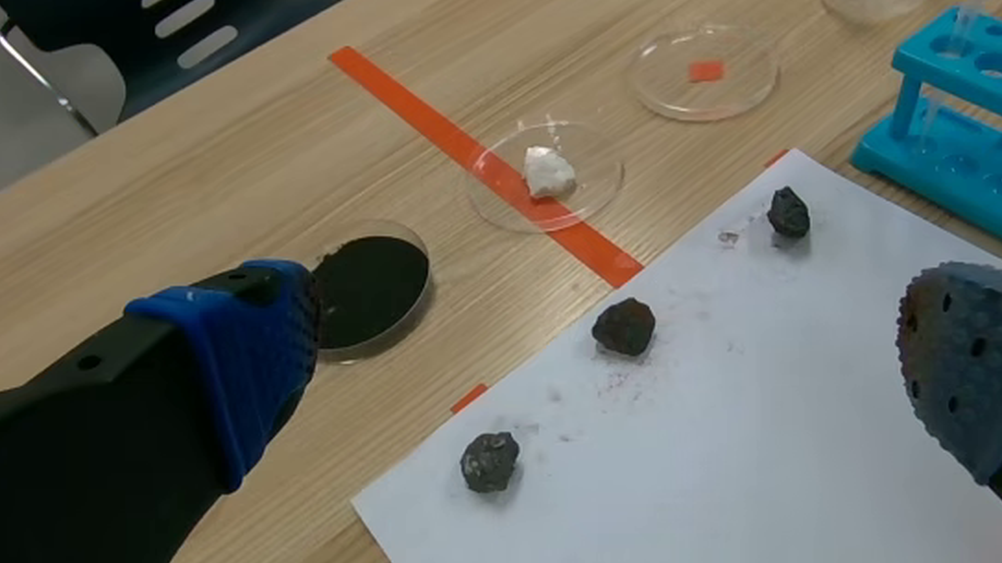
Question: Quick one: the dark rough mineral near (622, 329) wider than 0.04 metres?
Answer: nope

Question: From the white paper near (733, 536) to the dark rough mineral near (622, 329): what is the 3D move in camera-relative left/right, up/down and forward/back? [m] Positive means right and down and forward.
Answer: (-0.04, -0.08, 0.05)

